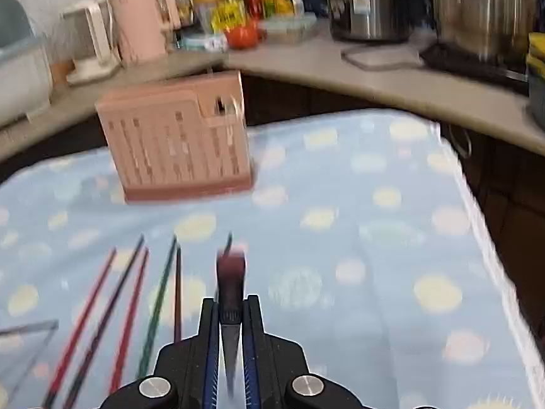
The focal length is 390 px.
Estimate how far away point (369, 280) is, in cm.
35.5
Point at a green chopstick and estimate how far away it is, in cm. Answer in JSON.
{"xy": [154, 321], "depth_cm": 37.0}
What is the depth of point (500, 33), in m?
0.613
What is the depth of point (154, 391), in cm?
7.3
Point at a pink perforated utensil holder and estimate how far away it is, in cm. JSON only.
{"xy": [174, 137], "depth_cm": 47.7}
